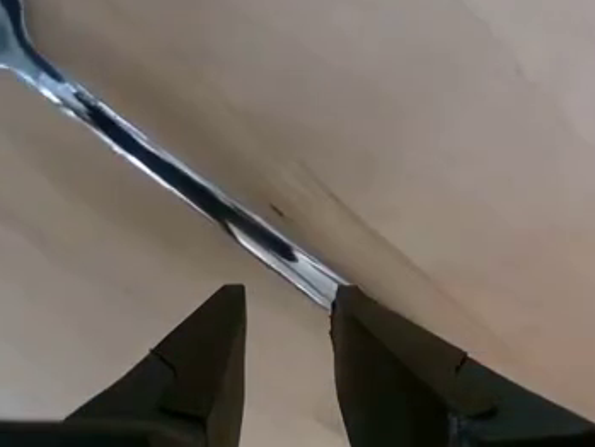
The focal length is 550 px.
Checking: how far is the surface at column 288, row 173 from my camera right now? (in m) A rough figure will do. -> 0.12 m
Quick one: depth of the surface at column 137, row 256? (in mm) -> 121 mm
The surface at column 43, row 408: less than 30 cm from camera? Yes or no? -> Yes
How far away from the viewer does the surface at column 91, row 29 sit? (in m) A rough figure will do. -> 0.10 m
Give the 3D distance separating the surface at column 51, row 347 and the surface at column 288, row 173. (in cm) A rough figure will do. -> 7 cm
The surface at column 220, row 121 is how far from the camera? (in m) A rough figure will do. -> 0.12 m
